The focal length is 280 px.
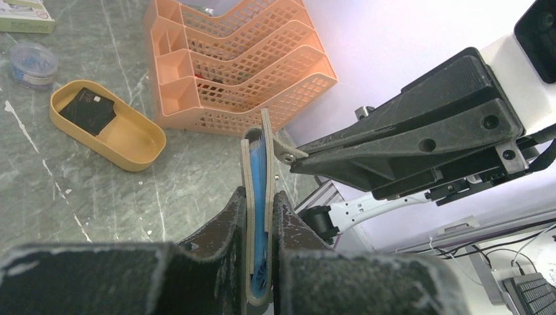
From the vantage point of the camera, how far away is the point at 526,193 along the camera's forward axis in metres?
0.651

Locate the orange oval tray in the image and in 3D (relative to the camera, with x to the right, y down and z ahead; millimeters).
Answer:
(141, 147), at (-266, -22, 555)

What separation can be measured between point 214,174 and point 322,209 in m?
0.255

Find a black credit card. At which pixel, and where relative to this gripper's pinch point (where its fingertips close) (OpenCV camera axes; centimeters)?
(92, 109), offset (-32.4, -10.7, 35.3)

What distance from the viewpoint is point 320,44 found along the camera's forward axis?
68.9 centimetres

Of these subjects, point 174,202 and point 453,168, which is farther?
point 174,202

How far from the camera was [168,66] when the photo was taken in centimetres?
66.6

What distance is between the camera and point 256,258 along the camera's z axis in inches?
4.49

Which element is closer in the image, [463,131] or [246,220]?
[246,220]

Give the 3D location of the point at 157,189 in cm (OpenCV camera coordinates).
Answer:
(-23.0, 5.8, 54.4)

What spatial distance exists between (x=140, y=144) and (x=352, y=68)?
567mm

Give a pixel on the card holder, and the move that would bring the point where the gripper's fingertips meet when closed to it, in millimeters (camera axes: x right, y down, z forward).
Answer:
(258, 170), offset (-3, -12, -22)

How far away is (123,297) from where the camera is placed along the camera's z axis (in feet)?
0.099

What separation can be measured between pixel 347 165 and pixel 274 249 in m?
0.093

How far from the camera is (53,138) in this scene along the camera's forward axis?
46.7 cm

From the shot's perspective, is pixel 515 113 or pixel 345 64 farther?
pixel 345 64

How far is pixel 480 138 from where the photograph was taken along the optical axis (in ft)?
0.501

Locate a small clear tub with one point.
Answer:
[31,65]

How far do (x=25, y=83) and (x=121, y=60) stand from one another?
198 mm

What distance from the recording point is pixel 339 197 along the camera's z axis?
0.925m

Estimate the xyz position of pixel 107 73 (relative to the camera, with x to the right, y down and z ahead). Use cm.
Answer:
(-35.7, -18.1, 59.1)
